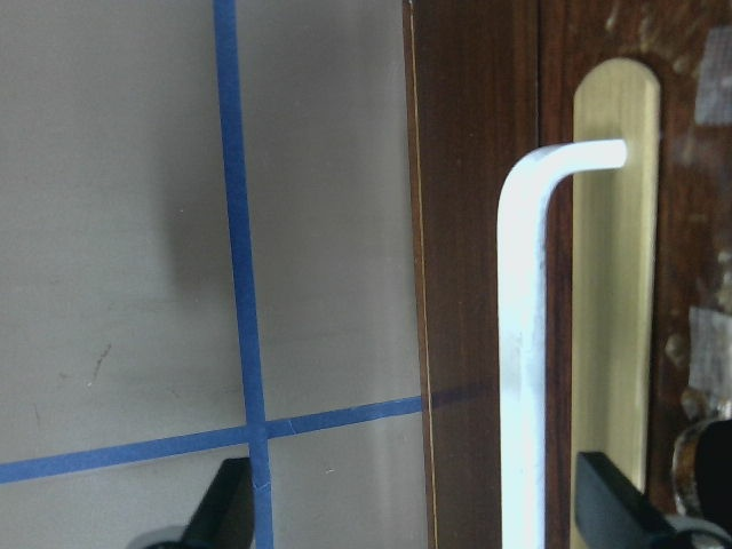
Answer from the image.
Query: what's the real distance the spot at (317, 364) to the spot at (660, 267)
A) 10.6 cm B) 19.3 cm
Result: B
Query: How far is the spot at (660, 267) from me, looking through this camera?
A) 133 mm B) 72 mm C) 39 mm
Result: A
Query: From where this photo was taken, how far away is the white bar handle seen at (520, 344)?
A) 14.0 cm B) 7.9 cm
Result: A
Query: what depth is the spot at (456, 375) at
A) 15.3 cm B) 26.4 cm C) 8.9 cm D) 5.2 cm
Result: B
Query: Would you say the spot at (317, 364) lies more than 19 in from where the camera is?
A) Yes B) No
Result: B
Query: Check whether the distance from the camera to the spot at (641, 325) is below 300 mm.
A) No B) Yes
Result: B
